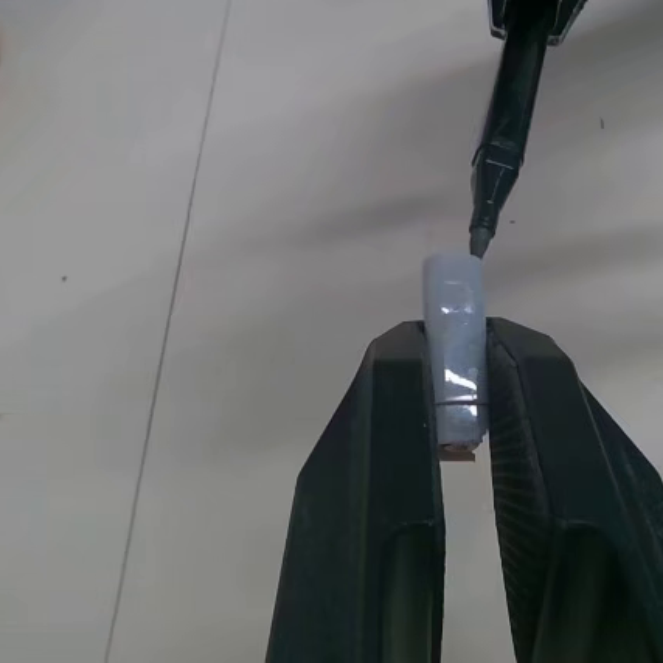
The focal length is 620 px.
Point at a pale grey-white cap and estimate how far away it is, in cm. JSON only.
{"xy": [455, 337], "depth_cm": 9.2}
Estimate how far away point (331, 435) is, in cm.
7.2
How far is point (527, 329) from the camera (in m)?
0.09
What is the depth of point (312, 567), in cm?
5.9
